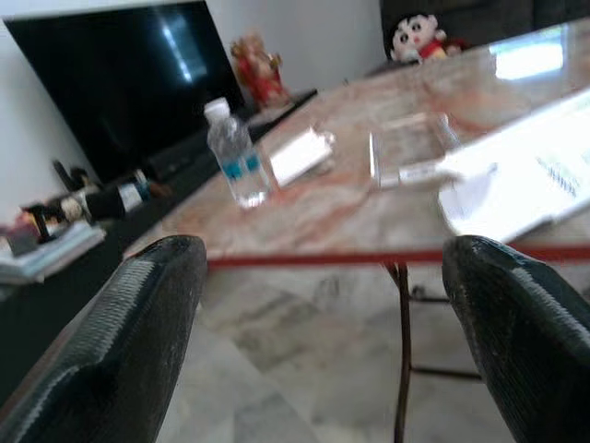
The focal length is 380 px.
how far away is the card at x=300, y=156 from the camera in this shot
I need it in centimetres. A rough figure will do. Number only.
57
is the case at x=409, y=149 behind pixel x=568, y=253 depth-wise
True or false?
True
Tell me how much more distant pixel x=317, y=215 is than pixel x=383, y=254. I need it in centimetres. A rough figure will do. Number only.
11
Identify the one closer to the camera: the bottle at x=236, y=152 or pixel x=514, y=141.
pixel x=514, y=141
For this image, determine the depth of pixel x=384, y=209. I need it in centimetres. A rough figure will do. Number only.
39
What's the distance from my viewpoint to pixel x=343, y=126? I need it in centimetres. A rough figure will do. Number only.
75
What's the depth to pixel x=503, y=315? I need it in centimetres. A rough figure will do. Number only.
7
